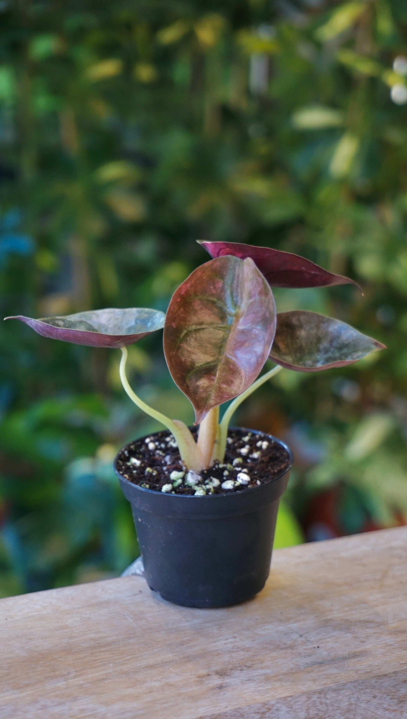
Input: How distant is the potted plant seen at (213, 460) from the plastic nursery pot seen at (206, 539)?
Output: 2.1 inches
Input: Camera-to-leaf seen at (218, 331) range?
Output: 20.6 inches
Input: Depth to the point at (147, 529), please.
Output: 21.9 inches
